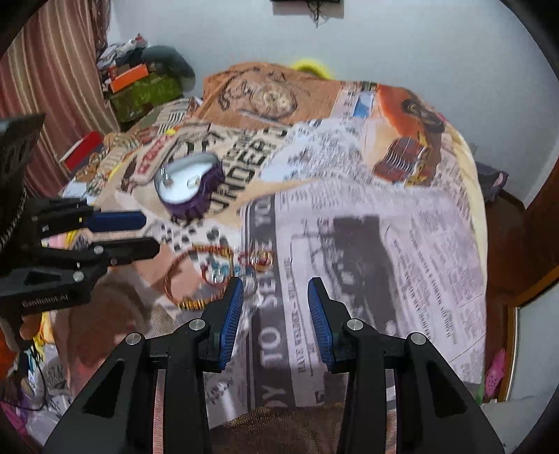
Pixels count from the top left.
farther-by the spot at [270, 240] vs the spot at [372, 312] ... 4.2 cm
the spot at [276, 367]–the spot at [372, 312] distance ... 9.0 cm
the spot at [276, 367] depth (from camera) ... 12.2 cm
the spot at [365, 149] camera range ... 33.3 cm
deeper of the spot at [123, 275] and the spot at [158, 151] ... the spot at [158, 151]
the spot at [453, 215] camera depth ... 22.6 cm
